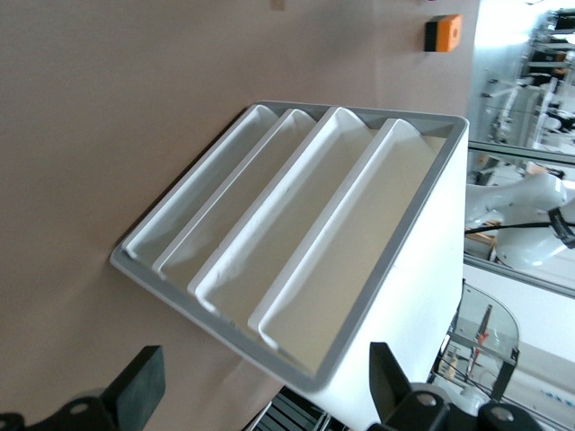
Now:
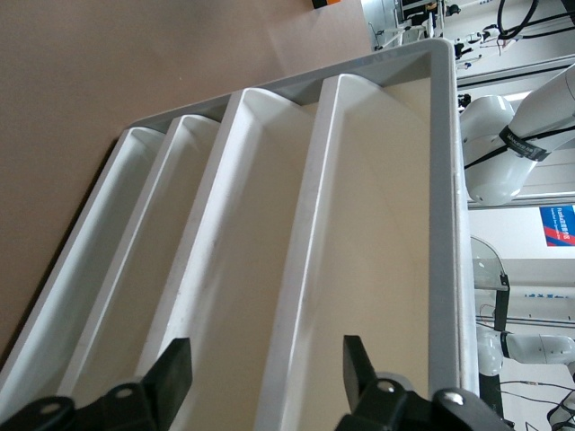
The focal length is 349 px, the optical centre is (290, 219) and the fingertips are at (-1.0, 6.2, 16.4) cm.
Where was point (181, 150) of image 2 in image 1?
[285, 130]
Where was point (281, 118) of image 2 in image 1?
[355, 132]
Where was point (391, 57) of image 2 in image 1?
[432, 119]
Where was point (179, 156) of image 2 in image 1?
[282, 134]
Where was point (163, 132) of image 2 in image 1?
[278, 115]
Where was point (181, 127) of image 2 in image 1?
[291, 116]
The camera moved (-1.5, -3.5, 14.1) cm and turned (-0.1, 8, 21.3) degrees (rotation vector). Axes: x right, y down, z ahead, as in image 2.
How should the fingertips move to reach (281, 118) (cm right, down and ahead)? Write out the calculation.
In image 1: (355, 132)
Lens distortion: small
Corrected for the turn = (355, 132) rotated by (0.1, -8, -21.3) degrees = (271, 124)
Shift in x = 271 - 281 = -10 px
Pixels from centre = 271 - 290 = -19 px
Depth = (focal length * move right - pixels from centre * move ahead) / shift = (349 * (-1.5) - (-19) * 14.1) / (-10) = (-523.5 - (-267.9)) / (-10) = -255.6 / (-10) = 25.6 cm
Right of the camera = (x - centre x) * depth / focal length = (281 - 290) * 25.6 / 349 = -0.7 cm
Down from the camera = (y - centre y) * depth / focal length = (118 - 219) * 25.6 / 349 = -7.4 cm
Offset = (right, down, depth) - fingertips = (-0.7, -7.4, 25.6) - (-1.0, 6.2, 16.4) = (0.3, -13.6, 9.2) cm
Between the fingers? no
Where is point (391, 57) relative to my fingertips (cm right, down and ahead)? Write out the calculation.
In image 1: (432, 119)
Lens distortion: small
Corrected for the turn = (432, 119) rotated by (0.1, -8, -21.3) degrees = (335, 88)
Shift in x = 335 - 391 = -56 px
Pixels from centre = 335 - 290 = 45 px
Depth = (focal length * move right - pixels from centre * move ahead) / shift = (349 * (-1.5) - 45 * 14.1) / (-56) = (-523.5 - 634.5) / (-56) = -1158 / (-56) = 20.7 cm
Right of the camera = (x - centre x) * depth / focal length = (391 - 290) * 20.7 / 349 = 6.0 cm
Down from the camera = (y - centre y) * depth / focal length = (57 - 219) * 20.7 / 349 = -9.6 cm
Offset = (right, down, depth) - fingertips = (6.0, -9.6, 20.7) - (-1.0, 6.2, 16.4) = (7.0, -15.8, 4.3) cm
Between the fingers? no
